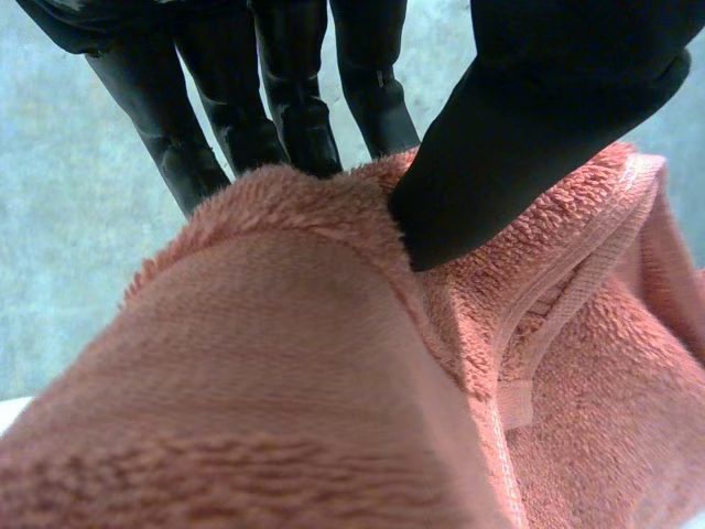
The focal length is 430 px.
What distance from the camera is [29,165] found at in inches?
24.00

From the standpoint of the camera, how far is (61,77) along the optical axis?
0.61 m

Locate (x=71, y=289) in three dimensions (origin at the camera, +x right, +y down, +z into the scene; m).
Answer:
(-0.424, 0.032, 0.645)

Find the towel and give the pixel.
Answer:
[332,386]

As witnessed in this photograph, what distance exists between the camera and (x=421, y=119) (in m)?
0.76

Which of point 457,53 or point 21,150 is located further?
point 457,53

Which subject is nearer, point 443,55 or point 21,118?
point 21,118

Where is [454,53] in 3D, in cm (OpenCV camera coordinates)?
(17.9, -38.2, 76.5)

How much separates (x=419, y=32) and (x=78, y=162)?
585mm

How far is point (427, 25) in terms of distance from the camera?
0.74 meters

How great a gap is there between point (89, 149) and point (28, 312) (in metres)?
0.26

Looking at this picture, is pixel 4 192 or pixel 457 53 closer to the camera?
pixel 4 192

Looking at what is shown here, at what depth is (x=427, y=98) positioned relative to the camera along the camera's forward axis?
763 mm

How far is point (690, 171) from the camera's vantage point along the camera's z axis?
909 millimetres

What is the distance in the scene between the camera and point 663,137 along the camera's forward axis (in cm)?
88.0

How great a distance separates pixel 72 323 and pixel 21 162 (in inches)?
9.52

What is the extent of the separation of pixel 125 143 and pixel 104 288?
0.723 feet

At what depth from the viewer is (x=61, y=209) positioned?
0.63 meters
